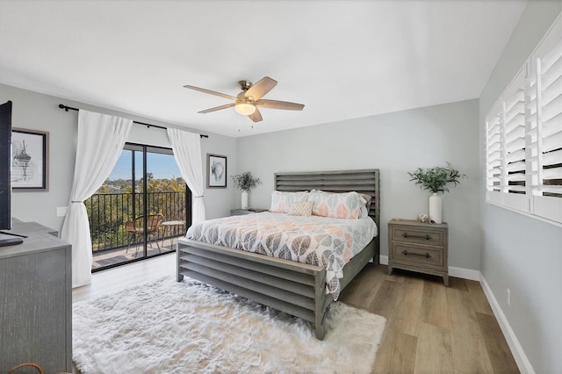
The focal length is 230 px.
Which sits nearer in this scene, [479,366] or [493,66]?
[479,366]

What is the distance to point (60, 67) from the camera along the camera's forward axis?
7.68 ft

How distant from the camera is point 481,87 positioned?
2.82m

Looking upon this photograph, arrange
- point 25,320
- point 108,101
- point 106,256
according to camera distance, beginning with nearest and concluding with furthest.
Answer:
point 25,320, point 108,101, point 106,256

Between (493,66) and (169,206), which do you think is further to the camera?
(169,206)

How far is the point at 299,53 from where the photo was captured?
6.94 ft

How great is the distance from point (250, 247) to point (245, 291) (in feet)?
1.54

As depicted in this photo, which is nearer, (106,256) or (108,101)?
(108,101)

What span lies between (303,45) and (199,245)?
243 cm

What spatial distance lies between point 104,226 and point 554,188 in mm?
5621

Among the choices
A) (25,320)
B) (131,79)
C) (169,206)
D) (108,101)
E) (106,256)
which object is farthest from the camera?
(169,206)

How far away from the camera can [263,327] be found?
6.90 ft

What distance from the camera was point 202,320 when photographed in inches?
86.6

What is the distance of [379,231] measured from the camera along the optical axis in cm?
384

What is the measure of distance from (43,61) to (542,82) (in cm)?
389

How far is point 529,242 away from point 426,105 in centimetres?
258

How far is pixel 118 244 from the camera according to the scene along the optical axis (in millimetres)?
4469

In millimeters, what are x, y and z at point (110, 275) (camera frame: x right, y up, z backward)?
(-2514, -1299, -3396)

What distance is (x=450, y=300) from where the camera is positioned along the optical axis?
8.48 ft

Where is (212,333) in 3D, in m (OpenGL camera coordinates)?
(-0.61, -1.29, -2.03)

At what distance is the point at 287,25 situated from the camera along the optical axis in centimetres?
174

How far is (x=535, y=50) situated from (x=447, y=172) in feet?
7.25

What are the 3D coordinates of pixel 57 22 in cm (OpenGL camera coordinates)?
(-166, 122, -171)
